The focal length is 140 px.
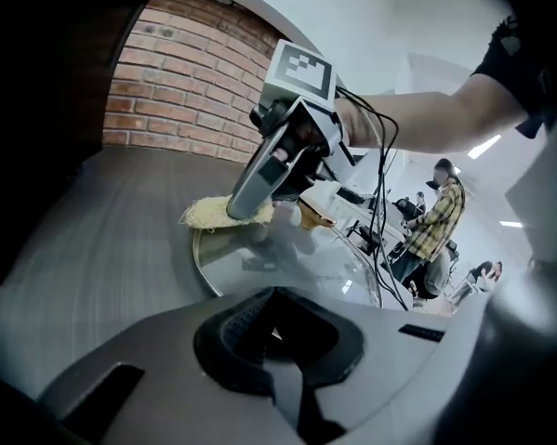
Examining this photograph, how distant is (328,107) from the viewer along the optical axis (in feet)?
0.322

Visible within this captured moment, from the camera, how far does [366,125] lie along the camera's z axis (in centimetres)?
13.5

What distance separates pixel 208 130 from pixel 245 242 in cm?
56.5

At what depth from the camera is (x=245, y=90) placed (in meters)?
0.458

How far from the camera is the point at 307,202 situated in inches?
7.65

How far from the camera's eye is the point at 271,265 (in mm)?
165

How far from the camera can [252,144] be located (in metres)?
0.643

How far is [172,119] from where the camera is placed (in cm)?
36.8

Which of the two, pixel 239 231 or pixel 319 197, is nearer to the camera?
pixel 239 231

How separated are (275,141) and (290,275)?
0.143 metres

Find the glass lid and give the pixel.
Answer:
[291,259]

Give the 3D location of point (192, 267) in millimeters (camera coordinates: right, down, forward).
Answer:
(-81, 43, 118)

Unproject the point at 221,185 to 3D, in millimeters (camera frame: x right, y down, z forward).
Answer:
(-138, -91, 319)

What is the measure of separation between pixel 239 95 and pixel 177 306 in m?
0.721

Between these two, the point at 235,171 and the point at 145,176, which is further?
the point at 235,171

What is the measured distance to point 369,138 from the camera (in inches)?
5.69

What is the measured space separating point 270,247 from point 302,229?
0.113 metres

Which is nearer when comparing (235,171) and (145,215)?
(145,215)
